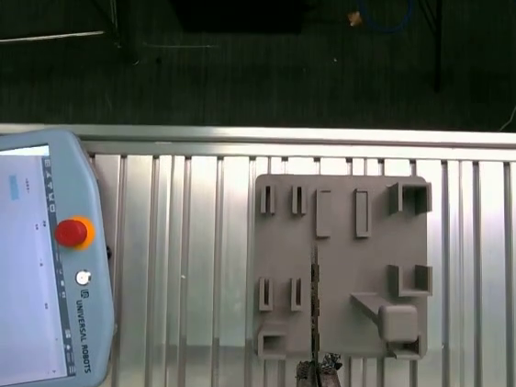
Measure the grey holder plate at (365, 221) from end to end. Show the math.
Physical size ≈ 21.1 cm
Edges: (342, 353), (343, 176)
Size in pixels = √((343 - 342)² + (353 - 176)²) = 177 px
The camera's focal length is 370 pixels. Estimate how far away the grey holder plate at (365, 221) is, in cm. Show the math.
Depth = focal length · physical size / size in pixels = 370 · 21.1 / 177 = 44.1 cm
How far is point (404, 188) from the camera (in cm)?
41.9
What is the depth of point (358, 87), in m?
1.276
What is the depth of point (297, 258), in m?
0.435
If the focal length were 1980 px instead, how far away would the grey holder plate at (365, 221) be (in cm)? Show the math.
Depth = focal length · physical size / size in pixels = 1980 · 21.1 / 177 = 236.0 cm
